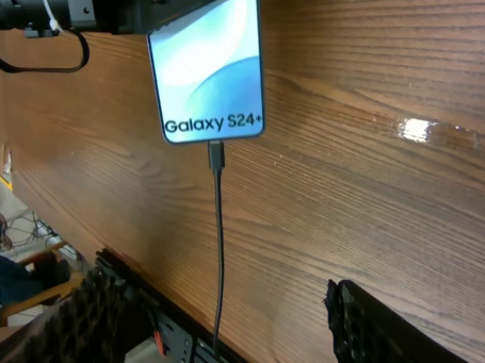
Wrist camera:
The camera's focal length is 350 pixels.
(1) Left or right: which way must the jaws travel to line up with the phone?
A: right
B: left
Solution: B: left
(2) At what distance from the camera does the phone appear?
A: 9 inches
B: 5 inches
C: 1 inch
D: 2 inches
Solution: A: 9 inches
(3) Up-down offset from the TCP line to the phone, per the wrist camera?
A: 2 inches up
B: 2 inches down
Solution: A: 2 inches up
